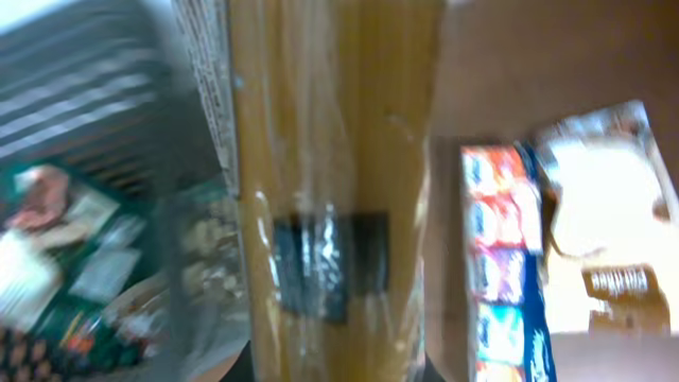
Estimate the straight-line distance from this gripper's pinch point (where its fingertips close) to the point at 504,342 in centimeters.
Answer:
28.8

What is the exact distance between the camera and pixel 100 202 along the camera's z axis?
1.298 feet

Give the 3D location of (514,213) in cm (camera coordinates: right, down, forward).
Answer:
(17.8, 2.4, 34.3)

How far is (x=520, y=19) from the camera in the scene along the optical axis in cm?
46.7

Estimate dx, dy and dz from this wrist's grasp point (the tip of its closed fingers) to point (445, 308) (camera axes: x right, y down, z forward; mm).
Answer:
(125, 101, 298)

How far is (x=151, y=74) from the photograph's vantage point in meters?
0.31

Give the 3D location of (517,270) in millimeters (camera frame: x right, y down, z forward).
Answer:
(174, 77, 329)

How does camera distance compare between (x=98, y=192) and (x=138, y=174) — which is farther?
(x=138, y=174)

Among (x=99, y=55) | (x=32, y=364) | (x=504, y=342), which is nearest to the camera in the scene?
(x=99, y=55)

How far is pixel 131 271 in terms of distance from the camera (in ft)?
1.32

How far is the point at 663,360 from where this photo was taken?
334 mm

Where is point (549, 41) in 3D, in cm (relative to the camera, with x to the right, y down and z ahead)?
(28.0, -19.5, 44.8)

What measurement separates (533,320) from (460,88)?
0.30 m

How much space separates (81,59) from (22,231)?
0.696 ft

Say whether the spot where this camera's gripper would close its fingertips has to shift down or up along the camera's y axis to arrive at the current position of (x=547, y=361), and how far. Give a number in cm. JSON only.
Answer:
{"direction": "down", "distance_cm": 11.8}

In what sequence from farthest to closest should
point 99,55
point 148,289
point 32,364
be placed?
point 32,364, point 148,289, point 99,55

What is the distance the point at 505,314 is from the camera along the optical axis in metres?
0.32

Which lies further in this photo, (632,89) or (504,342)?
(632,89)

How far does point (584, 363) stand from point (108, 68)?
535mm

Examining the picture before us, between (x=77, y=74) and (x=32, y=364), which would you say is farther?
(x=32, y=364)

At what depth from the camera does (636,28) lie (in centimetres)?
42.6

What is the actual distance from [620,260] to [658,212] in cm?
6.4

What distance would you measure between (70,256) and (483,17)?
0.60 m

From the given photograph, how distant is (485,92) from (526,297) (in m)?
0.26

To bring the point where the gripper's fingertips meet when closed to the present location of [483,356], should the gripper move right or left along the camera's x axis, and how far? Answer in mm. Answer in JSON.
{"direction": "right", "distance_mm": 138}

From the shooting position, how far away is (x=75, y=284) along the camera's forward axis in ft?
1.26

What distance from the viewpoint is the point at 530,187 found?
0.36 m
